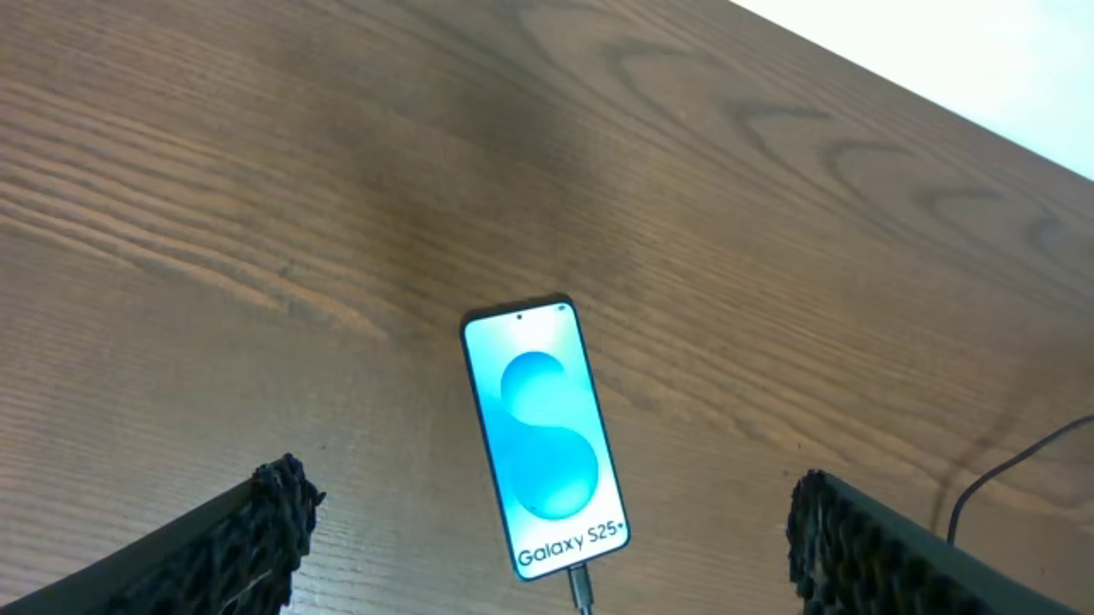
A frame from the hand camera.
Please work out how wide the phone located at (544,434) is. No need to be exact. about 0.07 meters
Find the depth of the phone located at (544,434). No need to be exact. about 0.34 meters
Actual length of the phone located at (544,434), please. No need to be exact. about 0.16 meters
